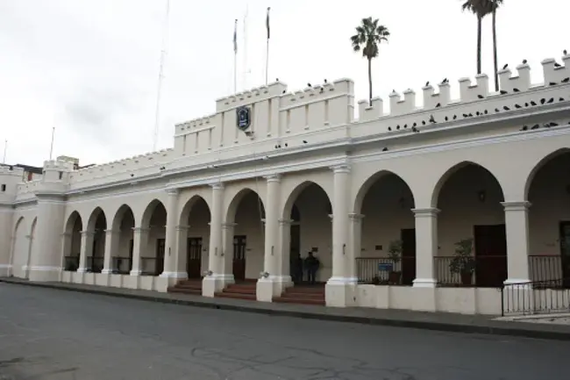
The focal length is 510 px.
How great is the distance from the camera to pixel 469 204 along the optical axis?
16656 mm

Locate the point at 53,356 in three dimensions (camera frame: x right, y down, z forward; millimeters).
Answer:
(-3796, 2737, 8375)

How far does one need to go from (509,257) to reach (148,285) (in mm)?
16388

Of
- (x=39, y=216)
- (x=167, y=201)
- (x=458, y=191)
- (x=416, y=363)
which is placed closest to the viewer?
(x=416, y=363)

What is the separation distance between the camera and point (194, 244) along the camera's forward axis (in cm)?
2650

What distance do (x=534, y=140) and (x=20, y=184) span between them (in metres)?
33.6

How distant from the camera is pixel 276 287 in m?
18.2

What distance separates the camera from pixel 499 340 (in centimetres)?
1023

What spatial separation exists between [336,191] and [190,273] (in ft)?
40.4

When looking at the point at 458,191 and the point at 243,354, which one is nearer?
the point at 243,354

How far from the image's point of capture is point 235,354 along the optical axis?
8.52m

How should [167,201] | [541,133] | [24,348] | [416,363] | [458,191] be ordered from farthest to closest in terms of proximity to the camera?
[167,201], [458,191], [541,133], [24,348], [416,363]

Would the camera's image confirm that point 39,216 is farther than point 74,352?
Yes

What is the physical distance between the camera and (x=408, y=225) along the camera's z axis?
1798 cm

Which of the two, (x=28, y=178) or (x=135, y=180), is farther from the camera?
(x=28, y=178)

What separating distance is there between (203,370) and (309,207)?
14363 millimetres

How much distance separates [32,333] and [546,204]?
1404 centimetres

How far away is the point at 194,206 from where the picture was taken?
1037 inches

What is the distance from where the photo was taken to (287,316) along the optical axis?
48.9ft

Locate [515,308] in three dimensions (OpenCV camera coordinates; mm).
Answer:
(5782, 2974, 12805)

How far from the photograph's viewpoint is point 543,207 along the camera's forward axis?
49.5 ft

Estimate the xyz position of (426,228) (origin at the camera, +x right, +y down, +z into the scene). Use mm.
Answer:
(4143, 1129, 14914)

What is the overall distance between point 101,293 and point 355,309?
1285 centimetres
